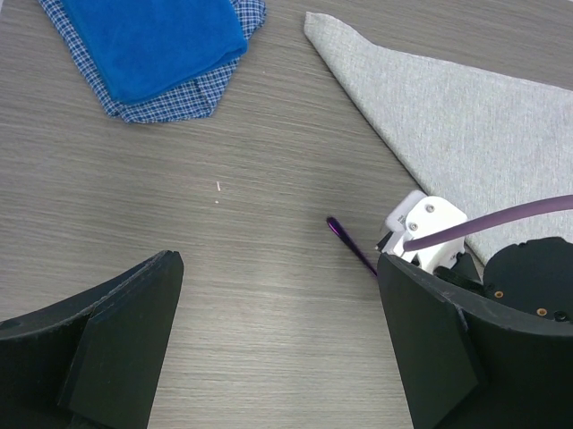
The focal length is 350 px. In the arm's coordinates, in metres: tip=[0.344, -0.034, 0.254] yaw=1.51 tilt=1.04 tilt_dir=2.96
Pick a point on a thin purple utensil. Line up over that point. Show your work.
Thin purple utensil: pixel (333, 223)
Where the gripper would land: (236, 266)
Offset right in the image ≈ 0.110 m
Offset up in the image ≈ 0.049 m
Image right, in the arm's axes = (cos(yaw), sin(yaw)) = (cos(1.51), sin(1.51)) = (0.061, 0.998)
Image up, in the arm's axes = (-sin(yaw), cos(yaw)) = (-0.998, 0.061)
Move = offset right · image right + offset up · image up = 0.110 · (0.061, 0.998) + 0.049 · (-0.998, 0.061) = (-0.042, 0.113) m
Target = tip + move = (0.344, -0.034) + (-0.042, 0.113) = (0.302, 0.079) m
Length of the move = √((-0.042)² + 0.113²) = 0.121 m
Lined up to begin with (within 0.02 m)? 0.121 ≥ 0.02, so no
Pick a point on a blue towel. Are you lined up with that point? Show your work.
Blue towel: pixel (148, 46)
Where the gripper would land: (236, 266)
Offset right in the image ≈ -0.098 m
Offset up in the image ≈ 0.219 m
Image right, in the arm's axes = (cos(yaw), sin(yaw)) = (cos(1.51), sin(1.51)) = (0.061, 0.998)
Image up, in the arm's axes = (-sin(yaw), cos(yaw)) = (-0.998, 0.061)
Move = offset right · image right + offset up · image up = -0.098 · (0.061, 0.998) + 0.219 · (-0.998, 0.061) = (-0.225, -0.084) m
Target = tip + move = (0.344, -0.034) + (-0.225, -0.084) = (0.119, -0.118) m
Length of the move = √((-0.225)² + (-0.084)²) = 0.240 m
Lined up (within 0.02 m)? 0.240 ≥ 0.02, so no
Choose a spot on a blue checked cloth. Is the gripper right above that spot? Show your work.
Blue checked cloth: pixel (193, 98)
Where the gripper would land: (236, 266)
Offset right in the image ≈ -0.051 m
Offset up in the image ≈ 0.179 m
Image right, in the arm's axes = (cos(yaw), sin(yaw)) = (cos(1.51), sin(1.51)) = (0.061, 0.998)
Image up, in the arm's axes = (-sin(yaw), cos(yaw)) = (-0.998, 0.061)
Move = offset right · image right + offset up · image up = -0.051 · (0.061, 0.998) + 0.179 · (-0.998, 0.061) = (-0.182, -0.040) m
Target = tip + move = (0.344, -0.034) + (-0.182, -0.040) = (0.162, -0.074) m
Length of the move = √((-0.182)² + (-0.040)²) = 0.186 m
Lined up (within 0.02 m)? 0.186 ≥ 0.02, so no
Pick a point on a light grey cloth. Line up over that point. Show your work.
Light grey cloth: pixel (482, 138)
Where the gripper would land: (236, 266)
Offset right in the image ≈ 0.320 m
Offset up in the image ≈ 0.170 m
Image right, in the arm's axes = (cos(yaw), sin(yaw)) = (cos(1.51), sin(1.51)) = (0.061, 0.998)
Image up, in the arm's axes = (-sin(yaw), cos(yaw)) = (-0.998, 0.061)
Move = offset right · image right + offset up · image up = 0.320 · (0.061, 0.998) + 0.170 · (-0.998, 0.061) = (-0.150, 0.330) m
Target = tip + move = (0.344, -0.034) + (-0.150, 0.330) = (0.194, 0.296) m
Length of the move = √((-0.150)² + 0.330²) = 0.362 m
Lined up to begin with (within 0.02 m)? 0.362 ≥ 0.02, so no
